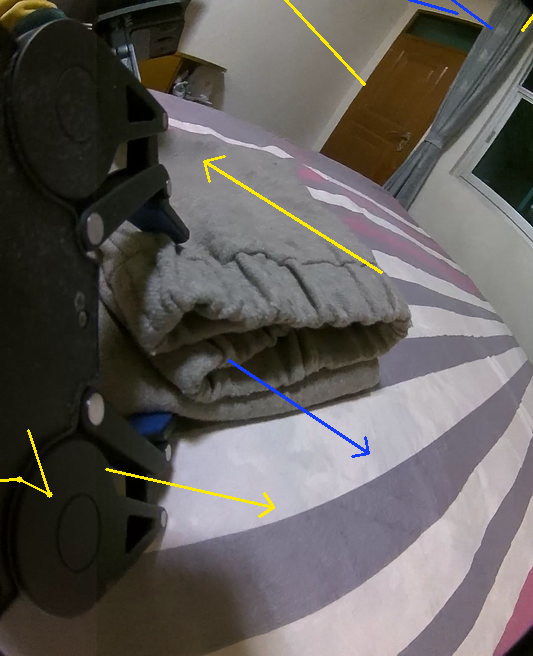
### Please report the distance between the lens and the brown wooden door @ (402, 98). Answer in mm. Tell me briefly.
Measured from the camera, the brown wooden door @ (402, 98) is 1747 millimetres away.

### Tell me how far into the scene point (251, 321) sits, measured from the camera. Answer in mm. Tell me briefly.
The camera is separated from point (251, 321) by 113 millimetres.

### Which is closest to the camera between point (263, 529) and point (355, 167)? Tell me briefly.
Of point (263, 529) and point (355, 167), nearest the camera position is point (263, 529).

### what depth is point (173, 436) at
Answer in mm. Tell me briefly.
Looking through the camera, point (173, 436) is about 117 millimetres away.

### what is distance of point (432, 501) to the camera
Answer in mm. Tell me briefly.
The distance from the camera to point (432, 501) is 149 millimetres.

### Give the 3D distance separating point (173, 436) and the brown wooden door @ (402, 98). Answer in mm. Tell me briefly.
Straight-line distance, point (173, 436) to the brown wooden door @ (402, 98): 2765 millimetres.

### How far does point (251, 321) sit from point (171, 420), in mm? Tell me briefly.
Going straight from point (171, 420) to point (251, 321) covers 48 millimetres.

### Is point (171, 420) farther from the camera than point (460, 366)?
Nope.

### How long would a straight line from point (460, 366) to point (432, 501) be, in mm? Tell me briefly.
The distance from point (460, 366) to point (432, 501) is 221 millimetres.

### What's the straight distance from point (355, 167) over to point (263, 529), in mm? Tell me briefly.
distance from point (355, 167) to point (263, 529) is roughly 2667 millimetres

